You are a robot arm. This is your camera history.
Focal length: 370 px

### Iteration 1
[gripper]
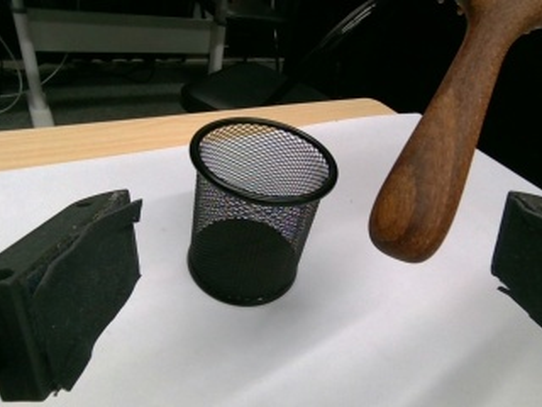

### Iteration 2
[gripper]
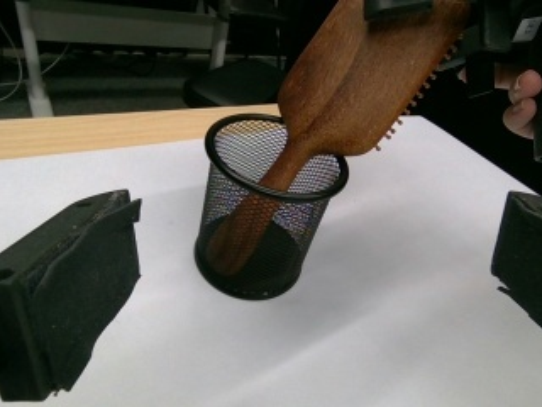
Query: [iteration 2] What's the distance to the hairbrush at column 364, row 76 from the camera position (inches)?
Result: Approximately 9 inches.
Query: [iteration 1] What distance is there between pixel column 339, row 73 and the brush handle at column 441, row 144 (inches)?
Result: Approximately 43 inches.
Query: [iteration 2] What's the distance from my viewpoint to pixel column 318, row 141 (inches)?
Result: Approximately 9 inches.
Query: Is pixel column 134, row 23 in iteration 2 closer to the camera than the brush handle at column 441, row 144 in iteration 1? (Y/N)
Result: N.
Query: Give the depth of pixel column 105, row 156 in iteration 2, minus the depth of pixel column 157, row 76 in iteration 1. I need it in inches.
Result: -66 inches.
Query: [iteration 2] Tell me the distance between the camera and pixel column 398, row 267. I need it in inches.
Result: Approximately 12 inches.
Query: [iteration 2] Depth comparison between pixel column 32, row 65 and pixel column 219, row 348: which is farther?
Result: Pixel column 32, row 65.
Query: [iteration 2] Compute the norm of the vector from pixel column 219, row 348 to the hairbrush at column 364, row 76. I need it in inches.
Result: Approximately 7 inches.
